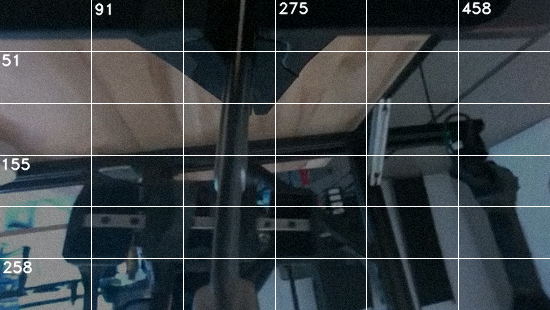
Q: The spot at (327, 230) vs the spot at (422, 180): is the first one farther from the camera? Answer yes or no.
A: no
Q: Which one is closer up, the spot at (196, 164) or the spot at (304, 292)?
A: The spot at (196, 164).
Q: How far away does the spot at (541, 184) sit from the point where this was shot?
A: About 10.8 ft.
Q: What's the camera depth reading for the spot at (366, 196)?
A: Roughly 1.7 ft from the viewpoint.
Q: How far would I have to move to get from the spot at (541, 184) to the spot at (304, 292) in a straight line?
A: About 9.1 ft.
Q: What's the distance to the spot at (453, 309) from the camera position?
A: The spot at (453, 309) sits about 12.4 ft away.
